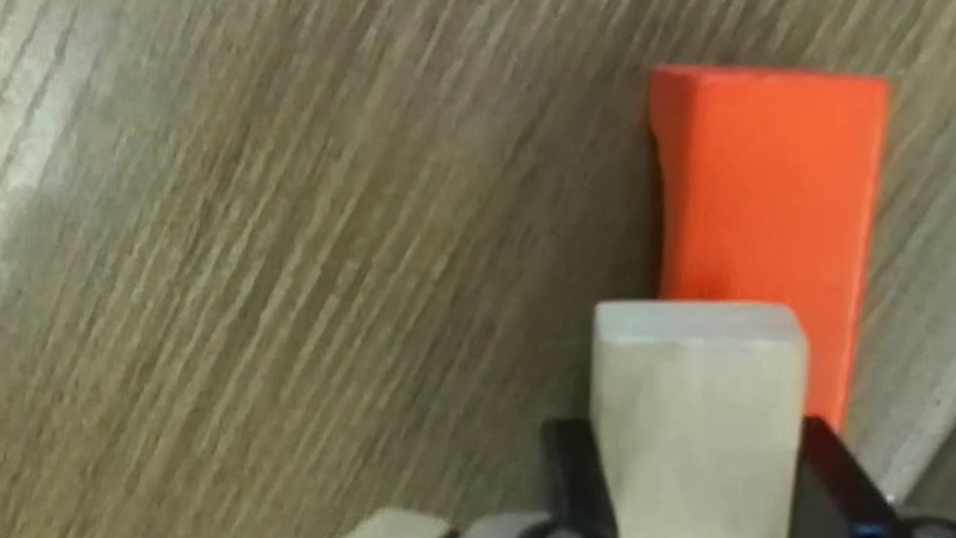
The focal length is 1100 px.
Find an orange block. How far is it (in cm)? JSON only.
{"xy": [774, 187], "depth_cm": 16.3}
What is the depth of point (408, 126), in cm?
18.6
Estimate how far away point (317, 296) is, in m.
0.193
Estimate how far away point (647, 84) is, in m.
0.187
